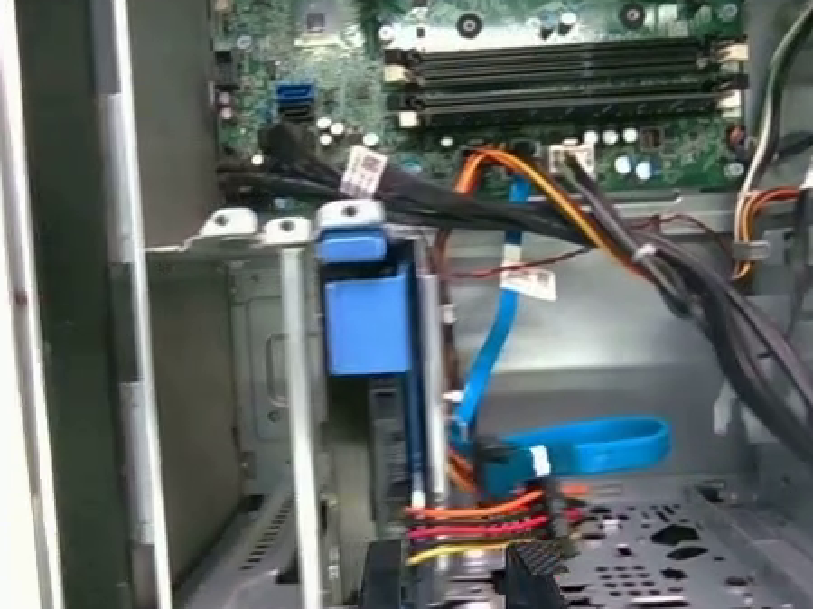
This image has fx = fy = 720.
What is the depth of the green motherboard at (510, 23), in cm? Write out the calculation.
Actual size ≈ 24.5 cm
Opposite edges: (215, 23), (743, 23)
Apparent size = 743 - 215 = 528 px
Depth = focal length * actual size / apparent size = 720 * 24.5 / 528 = 33.4 cm
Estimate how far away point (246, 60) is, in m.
0.336
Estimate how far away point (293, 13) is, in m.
0.335
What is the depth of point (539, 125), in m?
0.329
